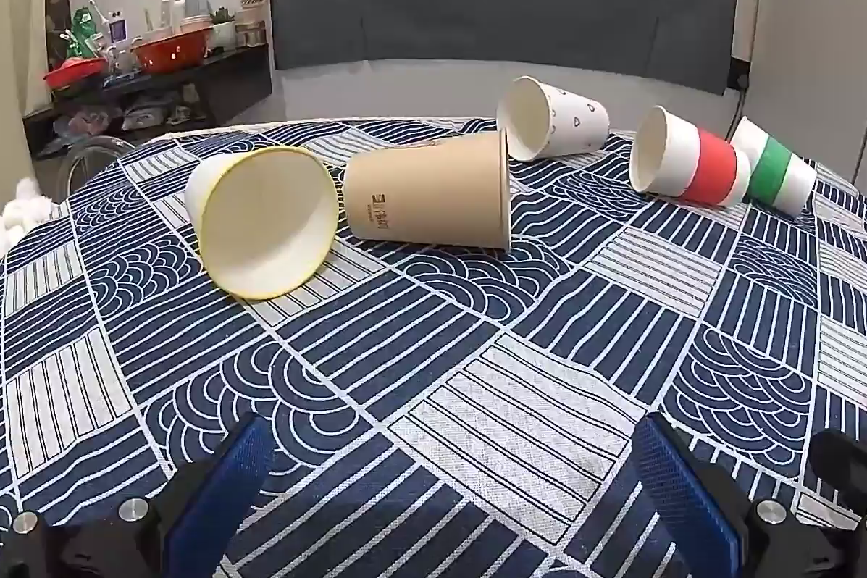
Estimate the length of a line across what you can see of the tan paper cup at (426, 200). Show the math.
Actual span ≈ 5.2 cm
Edge pixels: (426, 143), (426, 243)
Span in pixels = 243 - 143 = 100 px
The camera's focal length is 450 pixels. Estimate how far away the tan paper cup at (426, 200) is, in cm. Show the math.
Depth = focal length · actual span / span in pixels = 450 · 5.2 / 100 = 23.4 cm
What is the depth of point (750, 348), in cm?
19.1
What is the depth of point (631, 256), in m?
0.258
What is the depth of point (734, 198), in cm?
31.2
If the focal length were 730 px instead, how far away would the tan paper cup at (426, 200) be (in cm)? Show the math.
Depth = focal length · actual span / span in pixels = 730 · 5.2 / 100 = 38.0 cm
